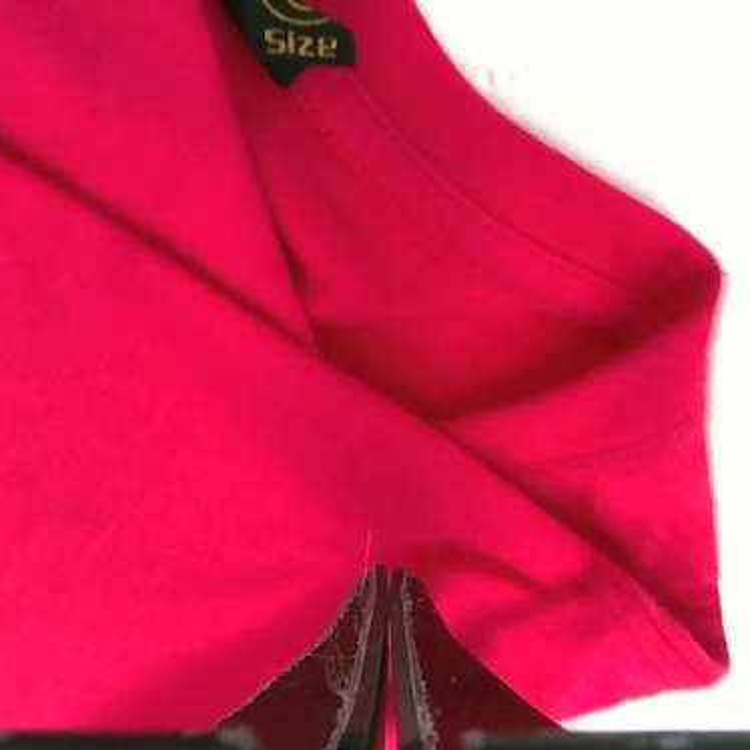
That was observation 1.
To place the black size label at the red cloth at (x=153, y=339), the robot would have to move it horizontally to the left in the image.
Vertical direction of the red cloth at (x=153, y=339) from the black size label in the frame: down
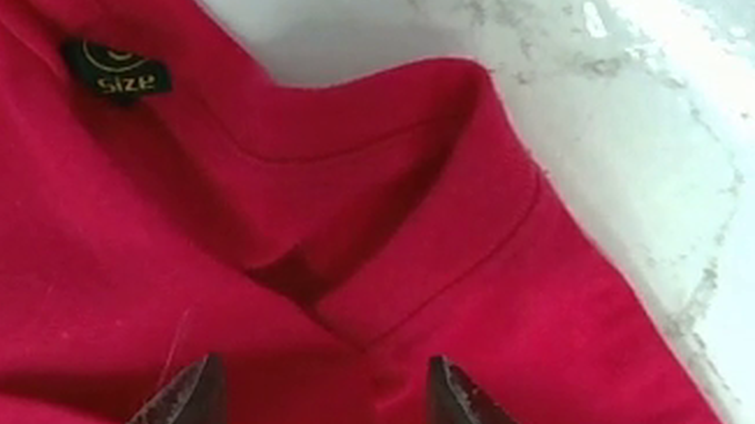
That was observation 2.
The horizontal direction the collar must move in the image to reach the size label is left.
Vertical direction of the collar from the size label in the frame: down
